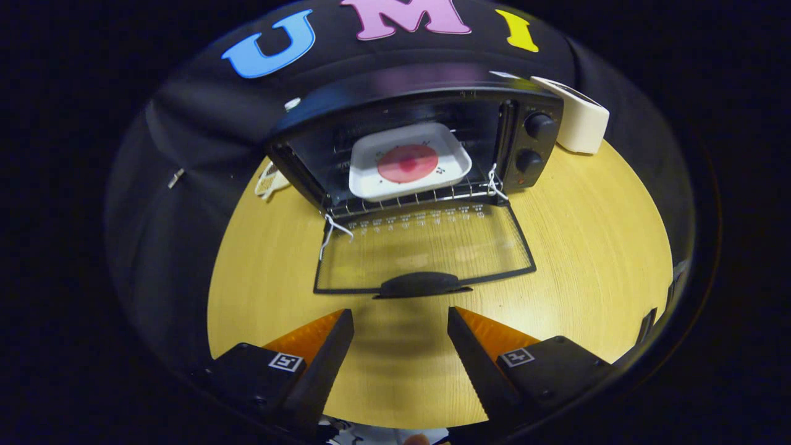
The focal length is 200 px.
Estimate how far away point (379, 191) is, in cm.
22.9
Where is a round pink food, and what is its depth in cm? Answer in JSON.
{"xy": [408, 162], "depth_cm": 24.2}
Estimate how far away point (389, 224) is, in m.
0.31
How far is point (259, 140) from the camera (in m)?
0.55
